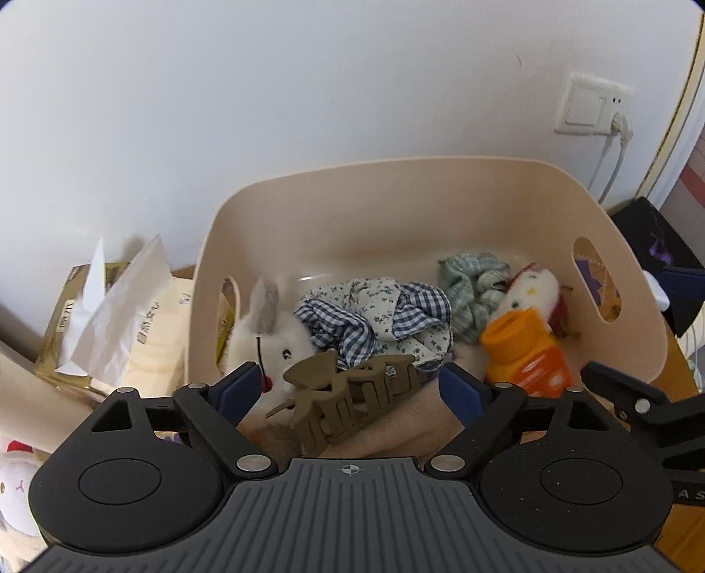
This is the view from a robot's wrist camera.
Which would the camera see as farther away: the olive hair clip at pixel <348, 403> or point <399, 190>?
=> My answer is point <399, 190>.
Which would the camera see as farther away: point <540, 310> or the beige bin at pixel <423, 194>?
=> My answer is the beige bin at pixel <423, 194>.
Which would the camera see as farther away: point <565, 46> or point <384, 10>?
=> My answer is point <565, 46>.
Which would the camera see as farther away: point <613, 328> or point <555, 221>?
=> My answer is point <555, 221>.
Point <384, 266> — depth?
=> I'd say 30.5 cm.
